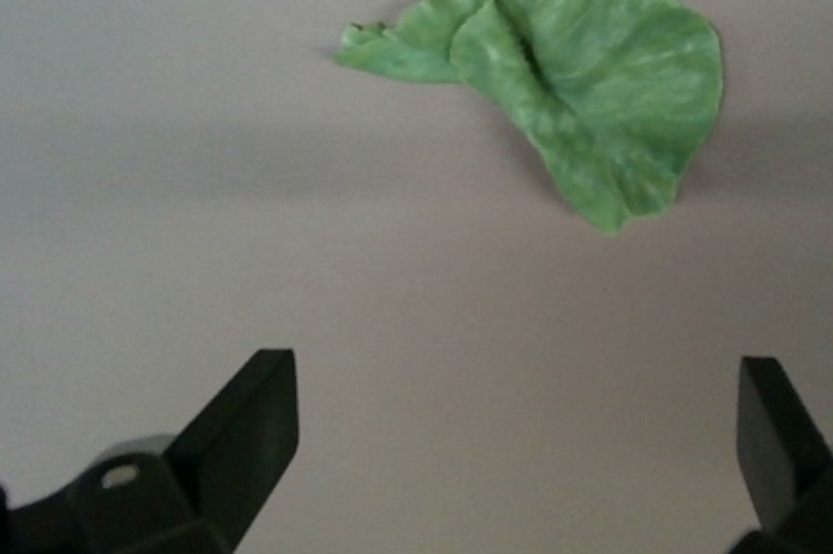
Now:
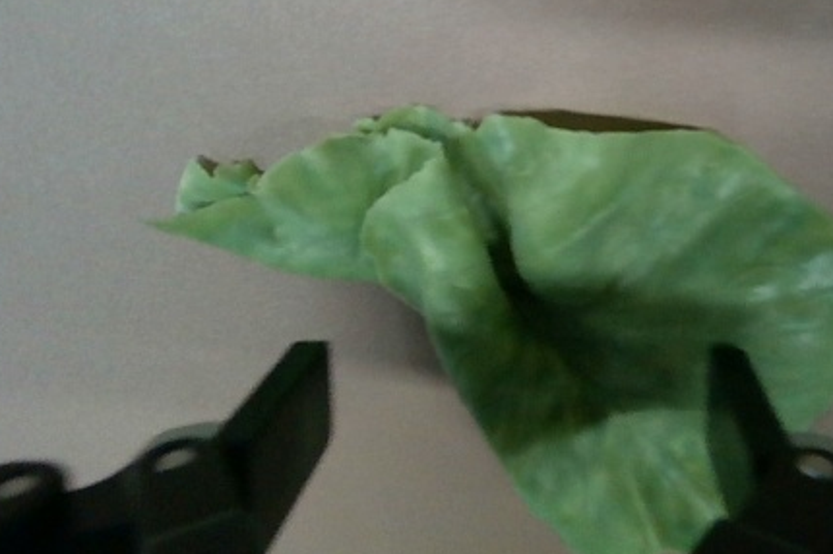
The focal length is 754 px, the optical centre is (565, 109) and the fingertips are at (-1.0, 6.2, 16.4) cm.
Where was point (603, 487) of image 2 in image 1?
[594, 171]
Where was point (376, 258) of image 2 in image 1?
[459, 64]
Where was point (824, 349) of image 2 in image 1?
[704, 85]
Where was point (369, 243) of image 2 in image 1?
[455, 54]
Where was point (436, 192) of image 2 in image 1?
[491, 18]
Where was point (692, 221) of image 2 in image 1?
[627, 24]
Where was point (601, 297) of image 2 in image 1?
[584, 66]
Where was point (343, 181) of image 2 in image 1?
[440, 19]
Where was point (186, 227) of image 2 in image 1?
[351, 60]
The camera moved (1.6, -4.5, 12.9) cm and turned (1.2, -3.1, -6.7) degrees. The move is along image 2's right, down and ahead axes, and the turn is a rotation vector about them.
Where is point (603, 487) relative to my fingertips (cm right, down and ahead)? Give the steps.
Match in image 1: (594, 171)
Lens distortion: small
Without the rotation = (594, 171) rotated by (-1.2, 3.1, 6.7) degrees = (627, 192)
Shift in y = 192 - 487 = -295 px
Pixels from centre = 192 - 109 = 83 px
Depth = (focal length * move down - pixels from centre * move ahead) / shift = (754 * (-4.5) - 83 * 12.9) / (-295) = (-3393 - 1070.7) / (-295) = -4463.7 / (-295) = 15.1 cm
Right of the camera = (x - centre x) * depth / focal length = (603 - 565) * 15.1 / 754 = 0.8 cm
Down from the camera = (y - centre y) * depth / focal length = (487 - 109) * 15.1 / 754 = 7.6 cm
Offset = (right, down, depth) - fingertips = (0.8, 7.6, 15.1) - (-1.0, 6.2, 16.4) = (1.8, 1.4, -1.3) cm
Between the fingers? maybe
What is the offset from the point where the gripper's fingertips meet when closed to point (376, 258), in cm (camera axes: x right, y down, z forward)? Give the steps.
Match in image 1: (459, 64)
Lens distortion: small
Without the rotation = (459, 64) rotated by (-1.2, 3.1, 6.7) degrees = (505, 70)
Shift in y = 70 - 258 = -188 px
Pixels from centre = 70 - 109 = -39 px
Depth = (focal length * move down - pixels from centre * move ahead) / shift = (754 * (-4.5) - (-39) * 12.9) / (-188) = (-3393 - (-503.1)) / (-188) = -2889.9 / (-188) = 15.4 cm
Right of the camera = (x - centre x) * depth / focal length = (376 - 565) * 15.4 / 754 = -3.9 cm
Down from the camera = (y - centre y) * depth / focal length = (258 - 109) * 15.4 / 754 = 3.0 cm
Offset = (right, down, depth) - fingertips = (-3.9, 3.0, 15.4) - (-1.0, 6.2, 16.4) = (-2.9, -3.2, -1.0) cm
Between the fingers? no
